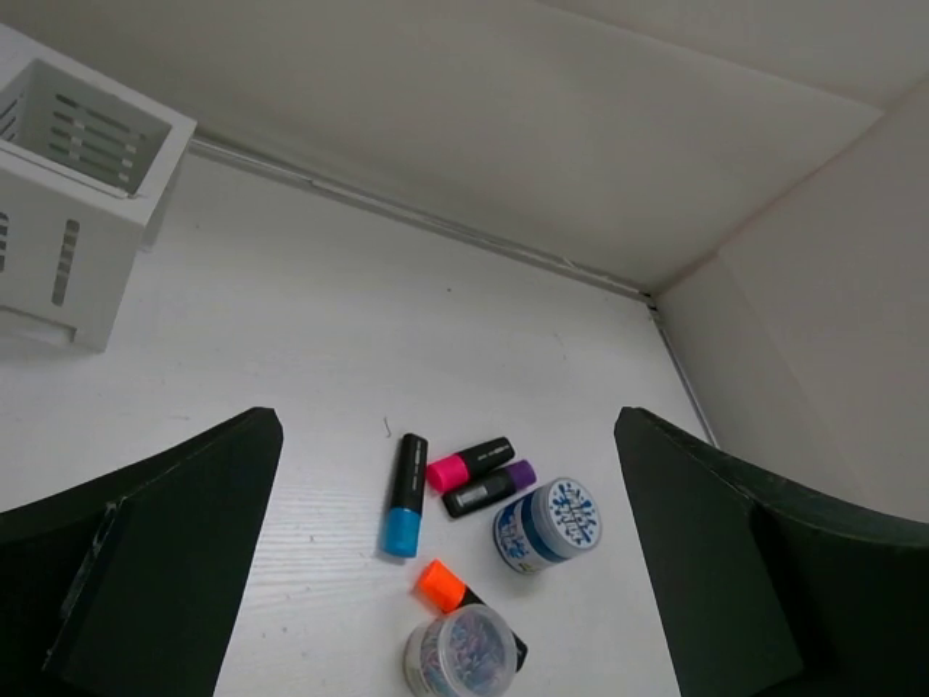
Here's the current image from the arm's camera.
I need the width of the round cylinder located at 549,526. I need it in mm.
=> 60 millimeters
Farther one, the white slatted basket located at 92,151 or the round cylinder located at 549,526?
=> the round cylinder
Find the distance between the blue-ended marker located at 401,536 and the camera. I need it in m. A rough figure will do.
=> 0.43 meters
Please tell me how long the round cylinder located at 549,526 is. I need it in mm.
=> 91 millimeters
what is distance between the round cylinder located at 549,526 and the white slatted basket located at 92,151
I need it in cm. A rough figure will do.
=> 41 centimeters
